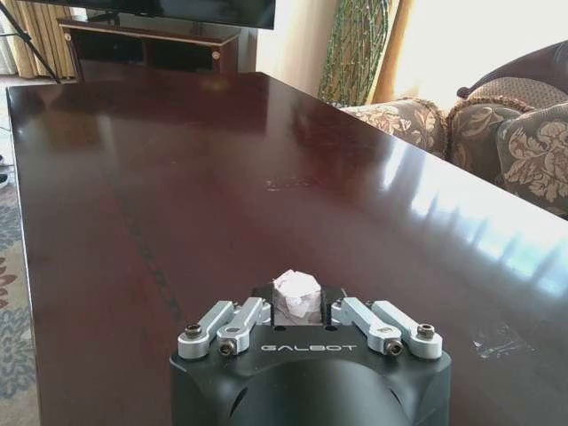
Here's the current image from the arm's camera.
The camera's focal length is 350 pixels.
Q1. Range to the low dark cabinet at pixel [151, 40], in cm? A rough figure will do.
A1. The low dark cabinet at pixel [151, 40] sits about 211 centimetres away.

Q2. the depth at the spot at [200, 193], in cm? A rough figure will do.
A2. Around 33 centimetres.

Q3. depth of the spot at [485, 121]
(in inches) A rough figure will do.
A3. About 49 inches.

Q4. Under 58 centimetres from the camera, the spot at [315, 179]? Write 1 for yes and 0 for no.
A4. 1

